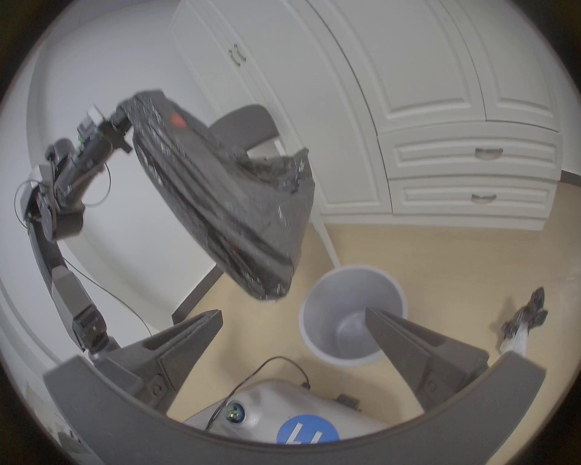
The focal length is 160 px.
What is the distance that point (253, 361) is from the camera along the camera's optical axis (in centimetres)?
49.5

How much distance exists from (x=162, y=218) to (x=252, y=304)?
75.7 cm

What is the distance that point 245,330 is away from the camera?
63.1cm

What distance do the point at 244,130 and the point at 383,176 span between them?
2.099 ft

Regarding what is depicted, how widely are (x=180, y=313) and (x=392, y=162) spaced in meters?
1.449

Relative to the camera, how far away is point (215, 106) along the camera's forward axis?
0.737 metres

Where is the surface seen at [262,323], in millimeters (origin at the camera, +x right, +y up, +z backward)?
(-125, -396, -629)

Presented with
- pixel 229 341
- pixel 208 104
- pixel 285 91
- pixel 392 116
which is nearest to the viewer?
pixel 392 116

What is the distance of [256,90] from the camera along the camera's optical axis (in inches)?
22.22

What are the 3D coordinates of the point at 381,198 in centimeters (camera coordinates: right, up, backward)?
(41.1, 15.9, -64.2)

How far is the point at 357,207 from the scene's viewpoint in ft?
2.492

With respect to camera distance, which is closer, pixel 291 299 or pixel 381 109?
pixel 381 109

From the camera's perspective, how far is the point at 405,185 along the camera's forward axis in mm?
531

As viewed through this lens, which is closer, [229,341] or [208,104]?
[229,341]

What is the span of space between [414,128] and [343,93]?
10.64 inches

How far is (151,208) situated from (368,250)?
1225mm

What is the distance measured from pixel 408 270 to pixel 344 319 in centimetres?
30.3

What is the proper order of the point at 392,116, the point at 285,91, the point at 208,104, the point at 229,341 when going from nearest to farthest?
the point at 392,116
the point at 285,91
the point at 229,341
the point at 208,104

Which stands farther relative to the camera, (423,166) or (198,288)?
(198,288)

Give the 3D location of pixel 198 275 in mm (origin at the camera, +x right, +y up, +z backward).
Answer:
(-642, -295, -971)

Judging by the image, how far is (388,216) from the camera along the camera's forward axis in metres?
0.687

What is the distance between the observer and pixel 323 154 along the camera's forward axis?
656mm

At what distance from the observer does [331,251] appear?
0.561 m
